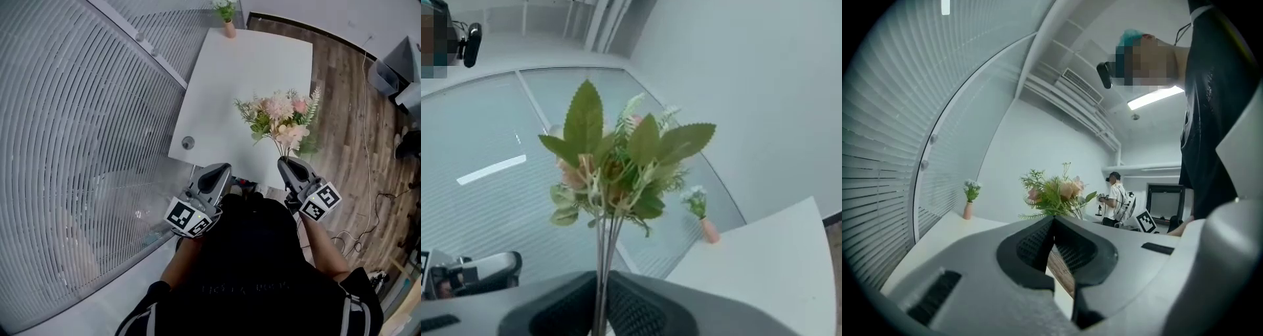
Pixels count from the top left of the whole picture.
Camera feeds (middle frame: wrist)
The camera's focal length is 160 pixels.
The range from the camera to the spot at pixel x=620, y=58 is 189.0 cm.
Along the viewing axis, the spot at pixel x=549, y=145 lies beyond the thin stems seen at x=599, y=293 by 2.3 cm.
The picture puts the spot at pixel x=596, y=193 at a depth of 10.9 cm.
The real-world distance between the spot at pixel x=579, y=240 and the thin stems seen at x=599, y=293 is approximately 57.3 cm.
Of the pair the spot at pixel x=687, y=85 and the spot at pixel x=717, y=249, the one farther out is the spot at pixel x=687, y=85.
